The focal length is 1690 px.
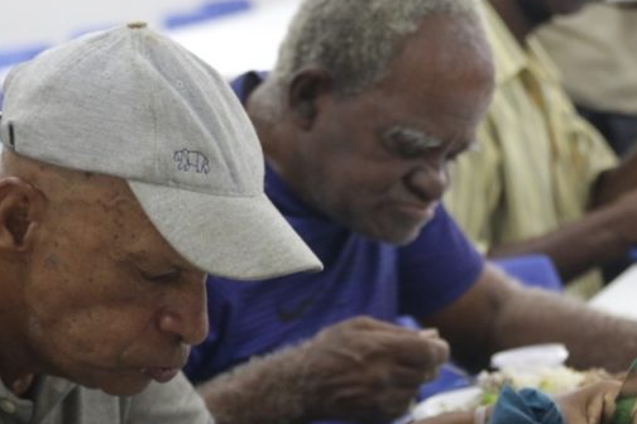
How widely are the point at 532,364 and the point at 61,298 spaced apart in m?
1.09

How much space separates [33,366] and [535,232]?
6.68ft

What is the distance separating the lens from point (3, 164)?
151 centimetres

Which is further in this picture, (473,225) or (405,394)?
(473,225)

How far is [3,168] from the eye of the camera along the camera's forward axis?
1507 mm

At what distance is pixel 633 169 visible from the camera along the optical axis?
3649 millimetres

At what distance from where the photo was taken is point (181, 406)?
185 centimetres

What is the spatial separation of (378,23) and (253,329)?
46 centimetres

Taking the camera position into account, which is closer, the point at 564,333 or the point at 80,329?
the point at 80,329

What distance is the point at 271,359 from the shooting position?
7.28ft

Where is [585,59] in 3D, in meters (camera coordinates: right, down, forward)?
(0.63, -0.36, 3.96)

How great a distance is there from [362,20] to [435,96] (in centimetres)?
14

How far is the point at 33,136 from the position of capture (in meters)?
1.44

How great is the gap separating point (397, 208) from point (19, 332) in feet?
2.85

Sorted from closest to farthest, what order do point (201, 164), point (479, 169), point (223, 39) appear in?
1. point (201, 164)
2. point (479, 169)
3. point (223, 39)

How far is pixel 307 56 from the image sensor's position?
2302 millimetres

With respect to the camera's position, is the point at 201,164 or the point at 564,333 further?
the point at 564,333

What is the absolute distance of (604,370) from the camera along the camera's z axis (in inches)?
93.6

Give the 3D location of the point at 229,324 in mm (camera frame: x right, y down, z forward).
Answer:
(-122, 155, 2314)

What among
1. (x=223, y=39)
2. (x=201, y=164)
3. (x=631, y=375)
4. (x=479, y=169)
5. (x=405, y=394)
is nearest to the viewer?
(x=201, y=164)

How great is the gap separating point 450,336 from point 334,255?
0.37 m

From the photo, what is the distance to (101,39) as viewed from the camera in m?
1.49

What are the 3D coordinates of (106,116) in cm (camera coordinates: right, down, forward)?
(-18, -8, 143)
